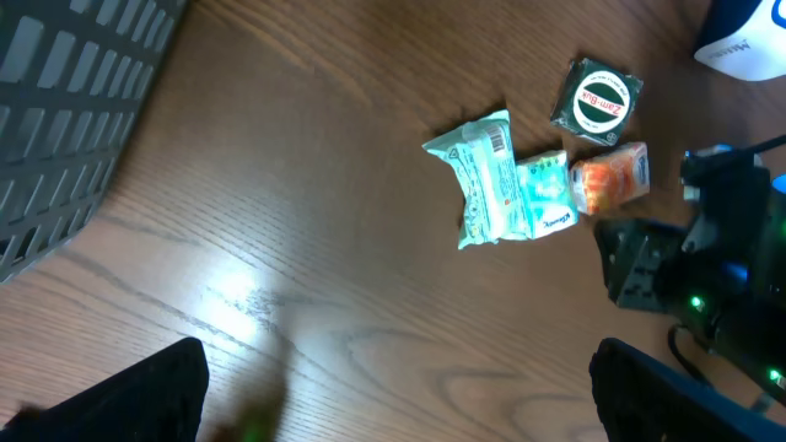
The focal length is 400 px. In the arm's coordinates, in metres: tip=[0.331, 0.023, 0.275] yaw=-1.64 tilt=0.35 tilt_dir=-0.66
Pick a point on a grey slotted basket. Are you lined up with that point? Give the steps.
Grey slotted basket: at (82, 47)
Going straight down, the gripper lands at: (334, 207)
Offset right in the picture ≈ -0.131 m
Offset up in the picture ≈ 0.102 m
Picture right, in the arm's axes = (cos(yaw), sin(yaw)) = (cos(-1.64), sin(-1.64)) = (-0.069, -0.998)
Picture up, in the arm's axes = (-sin(yaw), cos(yaw)) = (0.998, -0.069)
Move = offset right × picture right + offset up × picture up = -0.131 × (-0.069, -0.998) + 0.102 × (0.998, -0.069) = (0.111, 0.124) m
Goal = tip + move = (0.331, 0.023) + (0.111, 0.124) = (0.442, 0.147) m
Distance to move = √(0.111² + 0.124²) = 0.166 m
Lined up (within 0.02 m)? 0.166 ≥ 0.02, so no
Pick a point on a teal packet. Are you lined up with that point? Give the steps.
Teal packet: at (473, 147)
Going straight down, the gripper lands at: (334, 207)
Offset right in the picture ≈ 0.119 m
Offset up in the picture ≈ 0.054 m
Picture right, in the arm's axes = (cos(yaw), sin(yaw)) = (cos(-1.64), sin(-1.64)) = (-0.069, -0.998)
Picture up, in the arm's axes = (-sin(yaw), cos(yaw)) = (0.998, -0.069)
Move = offset right × picture right + offset up × picture up = 0.119 × (-0.069, -0.998) + 0.054 × (0.998, -0.069) = (0.046, -0.122) m
Goal = tip + move = (0.331, 0.023) + (0.046, -0.122) = (0.377, -0.099) m
Distance to move = √(0.046² + (-0.122)²) = 0.130 m
Lined up (within 0.02 m)? 0.130 ≥ 0.02, so no
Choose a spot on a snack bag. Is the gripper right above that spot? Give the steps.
Snack bag: at (609, 178)
Going straight down, the gripper lands at: (334, 207)
Offset right in the picture ≈ 0.246 m
Offset up in the picture ≈ 0.029 m
Picture right, in the arm's axes = (cos(yaw), sin(yaw)) = (cos(-1.64), sin(-1.64)) = (-0.069, -0.998)
Picture up, in the arm's axes = (-sin(yaw), cos(yaw)) = (0.998, -0.069)
Move = offset right × picture right + offset up × picture up = 0.246 × (-0.069, -0.998) + 0.029 × (0.998, -0.069) = (0.012, -0.248) m
Goal = tip + move = (0.331, 0.023) + (0.012, -0.248) = (0.343, -0.225) m
Distance to move = √(0.012² + (-0.248)²) = 0.248 m
Lined up (within 0.02 m)? 0.248 ≥ 0.02, so no
